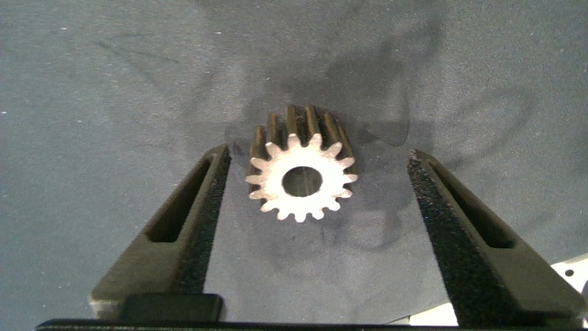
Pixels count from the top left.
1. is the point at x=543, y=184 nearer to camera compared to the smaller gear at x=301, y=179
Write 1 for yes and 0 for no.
0
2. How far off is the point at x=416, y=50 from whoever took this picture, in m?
It's 0.113 m away.
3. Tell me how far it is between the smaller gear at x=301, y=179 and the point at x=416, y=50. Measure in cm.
roughly 6.6 cm
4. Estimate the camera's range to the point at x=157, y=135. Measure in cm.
Approximately 12.7 cm.
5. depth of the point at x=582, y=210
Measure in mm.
Approximately 168 mm.
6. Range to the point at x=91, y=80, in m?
Somewhere near 0.112 m.
